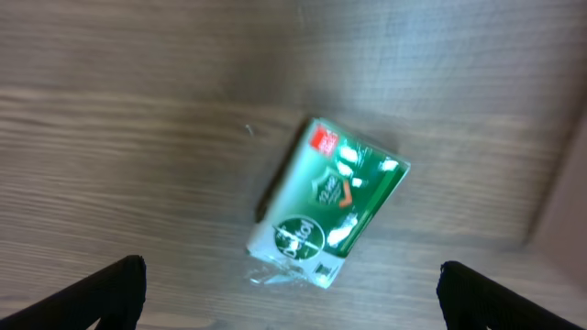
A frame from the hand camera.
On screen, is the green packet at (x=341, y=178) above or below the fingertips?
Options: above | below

above

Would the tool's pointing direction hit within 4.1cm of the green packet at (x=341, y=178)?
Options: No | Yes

Yes

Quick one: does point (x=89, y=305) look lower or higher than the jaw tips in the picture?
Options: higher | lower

lower

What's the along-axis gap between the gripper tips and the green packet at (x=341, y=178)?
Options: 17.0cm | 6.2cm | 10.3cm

6.2cm

